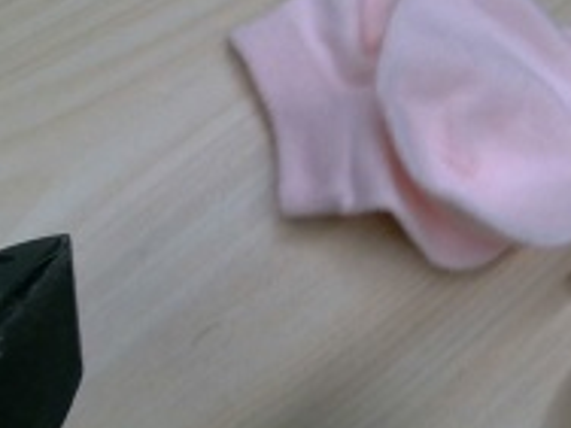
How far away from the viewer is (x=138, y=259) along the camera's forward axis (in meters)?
0.165

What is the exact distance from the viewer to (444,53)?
170mm

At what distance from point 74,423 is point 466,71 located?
0.420ft

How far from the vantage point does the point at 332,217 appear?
6.84 inches

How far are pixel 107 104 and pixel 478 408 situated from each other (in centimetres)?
12.5

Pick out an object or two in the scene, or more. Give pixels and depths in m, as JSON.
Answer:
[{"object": "folded sock", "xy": [454, 101], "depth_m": 0.170}]

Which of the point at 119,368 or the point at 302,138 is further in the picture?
the point at 302,138

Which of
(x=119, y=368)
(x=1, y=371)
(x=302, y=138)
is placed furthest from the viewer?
(x=302, y=138)

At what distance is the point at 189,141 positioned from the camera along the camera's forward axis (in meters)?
0.180

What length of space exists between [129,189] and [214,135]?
0.028 meters

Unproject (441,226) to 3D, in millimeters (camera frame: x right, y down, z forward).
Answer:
(38, 3, 161)

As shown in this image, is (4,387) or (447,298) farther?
(447,298)

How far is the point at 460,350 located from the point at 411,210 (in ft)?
0.121

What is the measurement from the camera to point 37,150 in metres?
0.176

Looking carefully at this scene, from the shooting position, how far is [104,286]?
16.2cm

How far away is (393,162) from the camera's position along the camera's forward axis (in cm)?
16.2

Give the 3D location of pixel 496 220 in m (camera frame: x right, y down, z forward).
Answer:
(0.048, 0.001, 0.151)

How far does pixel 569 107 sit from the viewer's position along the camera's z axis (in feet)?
0.577
